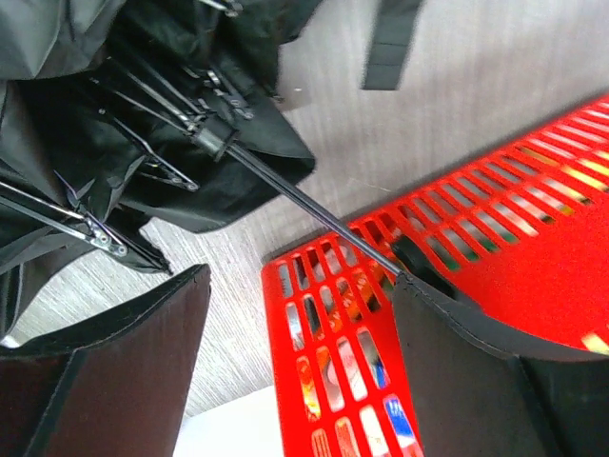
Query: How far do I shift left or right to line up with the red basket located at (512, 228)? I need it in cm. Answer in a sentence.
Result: Laterally, the red basket located at (512, 228) lies away from the gripper tips by 15.0 centimetres right.
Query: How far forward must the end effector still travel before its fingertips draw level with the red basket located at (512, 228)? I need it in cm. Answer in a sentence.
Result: Along the tool axis, the red basket located at (512, 228) sits beyond the tool tip by 8.9 centimetres.
